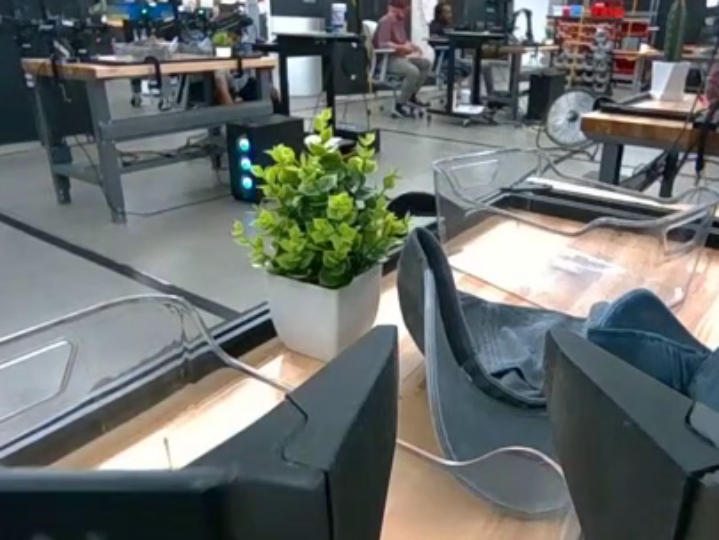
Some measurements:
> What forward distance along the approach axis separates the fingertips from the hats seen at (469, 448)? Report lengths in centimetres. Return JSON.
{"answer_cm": 17.7}
